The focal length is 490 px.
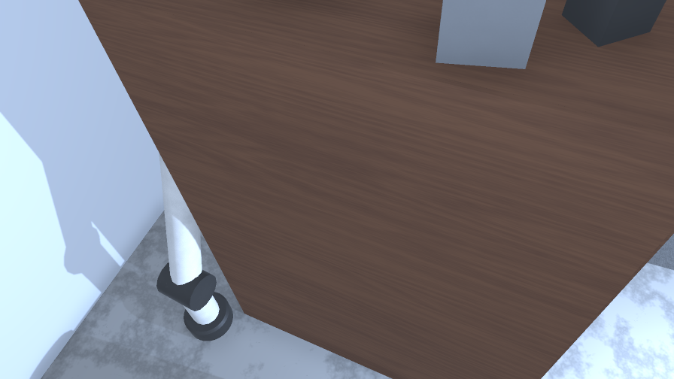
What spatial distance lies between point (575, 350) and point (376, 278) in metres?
0.44

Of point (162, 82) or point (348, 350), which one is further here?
point (348, 350)

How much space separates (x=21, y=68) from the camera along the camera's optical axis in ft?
1.99

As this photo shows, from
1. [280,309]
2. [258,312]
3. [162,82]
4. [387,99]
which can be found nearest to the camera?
[387,99]

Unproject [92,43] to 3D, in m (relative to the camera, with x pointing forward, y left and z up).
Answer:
(0.697, 0.352, 0.210)

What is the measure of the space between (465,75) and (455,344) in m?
0.36

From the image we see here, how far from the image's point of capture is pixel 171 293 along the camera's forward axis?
683 millimetres

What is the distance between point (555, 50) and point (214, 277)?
0.56 meters

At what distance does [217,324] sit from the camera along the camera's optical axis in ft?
2.52

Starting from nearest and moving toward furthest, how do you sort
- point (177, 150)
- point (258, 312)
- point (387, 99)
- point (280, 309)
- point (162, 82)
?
1. point (387, 99)
2. point (162, 82)
3. point (177, 150)
4. point (280, 309)
5. point (258, 312)

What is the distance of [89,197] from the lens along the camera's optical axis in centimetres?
77.0

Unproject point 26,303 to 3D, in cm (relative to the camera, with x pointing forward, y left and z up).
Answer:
(71.1, 45.4, -16.7)

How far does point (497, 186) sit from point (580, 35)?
10.2 centimetres

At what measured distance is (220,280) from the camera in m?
0.85

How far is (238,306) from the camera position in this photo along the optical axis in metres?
0.82

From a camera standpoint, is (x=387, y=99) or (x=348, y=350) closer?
(x=387, y=99)

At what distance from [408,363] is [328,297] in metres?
0.16

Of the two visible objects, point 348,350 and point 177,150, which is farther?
point 348,350

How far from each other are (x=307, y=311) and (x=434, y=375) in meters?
0.19

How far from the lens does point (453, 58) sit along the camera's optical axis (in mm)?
279

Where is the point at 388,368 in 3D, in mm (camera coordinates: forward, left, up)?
(706, -75, -261)

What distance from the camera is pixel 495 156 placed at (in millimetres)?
298

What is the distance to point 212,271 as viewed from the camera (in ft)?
2.84
